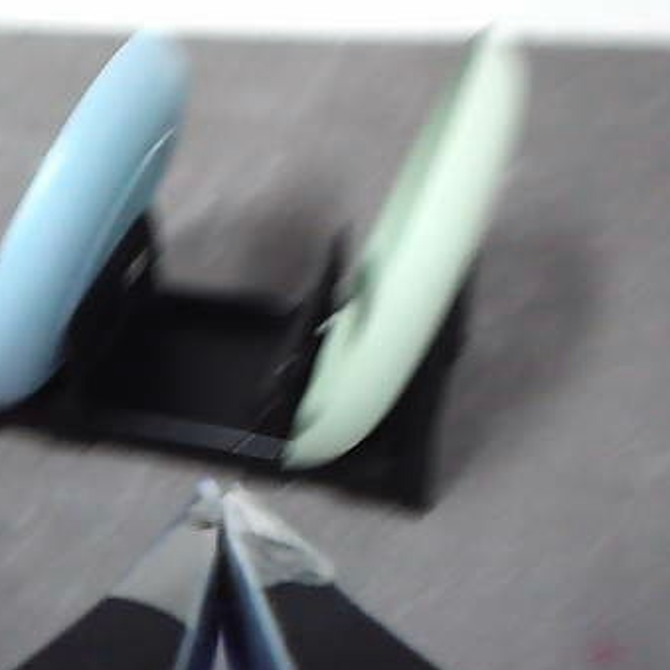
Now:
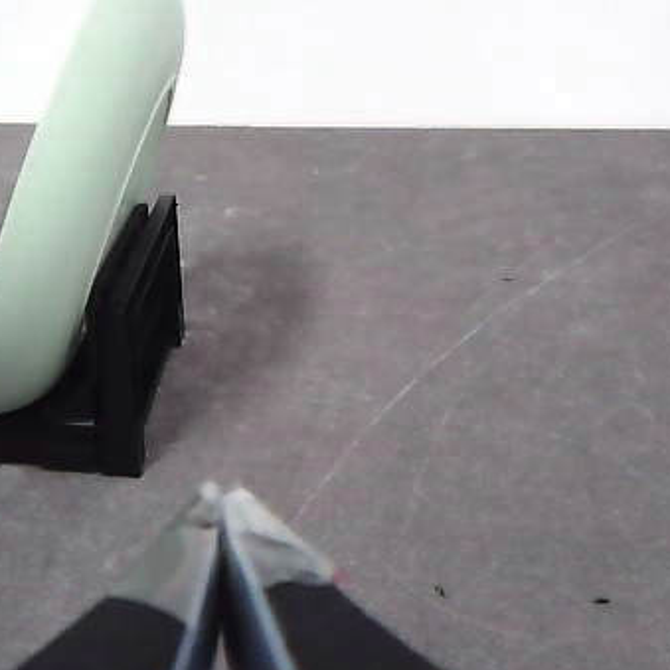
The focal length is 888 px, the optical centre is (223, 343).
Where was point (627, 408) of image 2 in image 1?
out of view
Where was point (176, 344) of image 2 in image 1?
[456, 362]
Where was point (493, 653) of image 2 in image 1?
out of view
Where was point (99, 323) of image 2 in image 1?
[412, 400]
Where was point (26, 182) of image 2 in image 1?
[374, 330]
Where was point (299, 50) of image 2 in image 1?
out of view
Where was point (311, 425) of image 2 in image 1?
[595, 470]
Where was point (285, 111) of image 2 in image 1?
[570, 30]
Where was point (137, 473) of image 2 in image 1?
[430, 509]
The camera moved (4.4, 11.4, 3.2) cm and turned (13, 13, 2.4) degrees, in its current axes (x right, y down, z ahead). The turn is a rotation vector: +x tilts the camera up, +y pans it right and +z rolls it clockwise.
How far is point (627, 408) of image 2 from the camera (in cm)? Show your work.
Match in image 1: out of view, so can't triangulate
Depth by eye ≈ 39.5 cm
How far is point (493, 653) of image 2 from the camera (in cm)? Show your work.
Match in image 1: out of view, so can't triangulate
Depth by eye ≈ 28.4 cm
